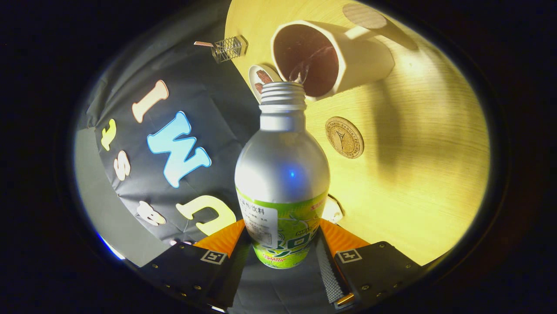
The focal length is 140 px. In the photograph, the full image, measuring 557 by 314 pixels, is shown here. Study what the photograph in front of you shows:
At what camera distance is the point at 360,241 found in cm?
8.3

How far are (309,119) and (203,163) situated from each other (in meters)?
0.555

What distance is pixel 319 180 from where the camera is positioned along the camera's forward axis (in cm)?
7.9

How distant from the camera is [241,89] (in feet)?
2.005

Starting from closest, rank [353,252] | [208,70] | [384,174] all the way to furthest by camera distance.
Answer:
[353,252]
[384,174]
[208,70]

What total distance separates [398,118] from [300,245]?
202mm

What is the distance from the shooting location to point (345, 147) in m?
0.269

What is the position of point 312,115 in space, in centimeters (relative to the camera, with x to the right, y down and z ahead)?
(6.8, -12.2, 30.3)

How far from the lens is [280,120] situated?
76 millimetres

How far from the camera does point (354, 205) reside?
37.1 centimetres

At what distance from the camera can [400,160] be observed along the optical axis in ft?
0.535

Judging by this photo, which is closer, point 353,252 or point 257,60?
point 353,252

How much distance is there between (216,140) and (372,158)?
63.6cm

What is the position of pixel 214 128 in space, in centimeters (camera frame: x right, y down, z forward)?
(-32.9, -18.8, 61.2)

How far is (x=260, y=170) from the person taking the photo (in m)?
0.074

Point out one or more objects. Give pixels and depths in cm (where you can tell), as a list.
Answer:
- pale wooden table (426,174)
- round cork coaster (344,137): 25.1 cm
- white ceramic cup (347,57)

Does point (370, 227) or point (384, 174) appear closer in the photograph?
point (384, 174)

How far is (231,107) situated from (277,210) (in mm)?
683
